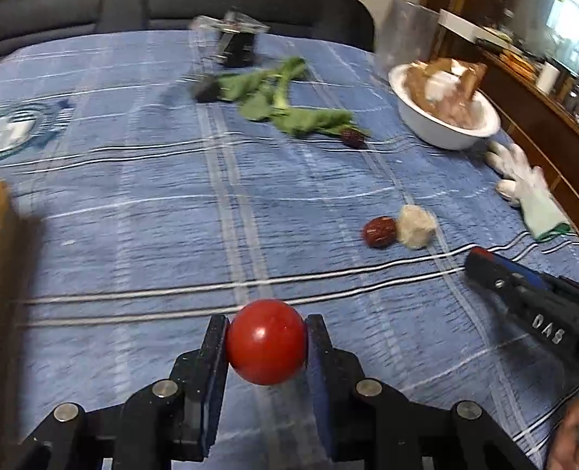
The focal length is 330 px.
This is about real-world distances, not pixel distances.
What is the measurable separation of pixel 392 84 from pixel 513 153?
202 mm

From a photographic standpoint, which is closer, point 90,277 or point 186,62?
point 90,277

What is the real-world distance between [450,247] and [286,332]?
20.0 cm

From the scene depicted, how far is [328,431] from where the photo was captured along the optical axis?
68 mm

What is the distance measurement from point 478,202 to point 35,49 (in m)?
0.700

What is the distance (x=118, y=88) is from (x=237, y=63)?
0.537 feet

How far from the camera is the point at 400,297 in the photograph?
21.2 centimetres

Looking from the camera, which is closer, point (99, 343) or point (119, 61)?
point (99, 343)

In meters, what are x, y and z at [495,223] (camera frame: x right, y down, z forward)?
(0.210, -0.012, 0.291)

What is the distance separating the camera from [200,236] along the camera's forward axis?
0.212 m

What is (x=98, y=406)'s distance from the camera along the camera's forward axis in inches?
5.10

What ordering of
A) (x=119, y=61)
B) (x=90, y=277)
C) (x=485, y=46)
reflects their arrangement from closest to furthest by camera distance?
(x=90, y=277) < (x=119, y=61) < (x=485, y=46)

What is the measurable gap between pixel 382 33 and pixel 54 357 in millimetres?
555

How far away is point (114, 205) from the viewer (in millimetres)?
215

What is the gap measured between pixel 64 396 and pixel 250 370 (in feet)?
0.360

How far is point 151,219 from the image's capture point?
0.697ft

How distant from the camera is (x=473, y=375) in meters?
0.179

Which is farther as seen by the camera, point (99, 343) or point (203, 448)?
point (99, 343)

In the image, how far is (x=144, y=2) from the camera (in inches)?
35.10

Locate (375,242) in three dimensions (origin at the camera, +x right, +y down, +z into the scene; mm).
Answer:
(62, 5, 233)

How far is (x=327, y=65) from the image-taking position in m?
0.473

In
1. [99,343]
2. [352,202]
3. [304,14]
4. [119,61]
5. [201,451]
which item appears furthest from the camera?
[304,14]

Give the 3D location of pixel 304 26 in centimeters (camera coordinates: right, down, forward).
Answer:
(7.1, -80.2, 109.7)
